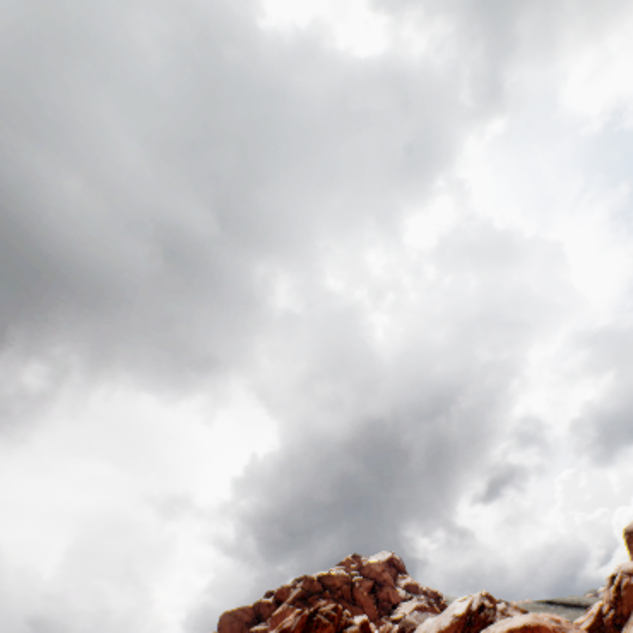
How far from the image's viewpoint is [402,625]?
4308cm

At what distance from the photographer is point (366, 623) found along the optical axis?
58344mm

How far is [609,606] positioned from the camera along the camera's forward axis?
61.2 m

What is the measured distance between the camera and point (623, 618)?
58.6m

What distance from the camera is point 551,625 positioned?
1241 inches

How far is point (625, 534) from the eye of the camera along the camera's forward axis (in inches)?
2599

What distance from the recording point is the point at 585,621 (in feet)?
222

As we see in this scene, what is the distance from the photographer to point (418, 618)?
141 ft

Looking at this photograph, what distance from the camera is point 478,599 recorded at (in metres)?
35.6
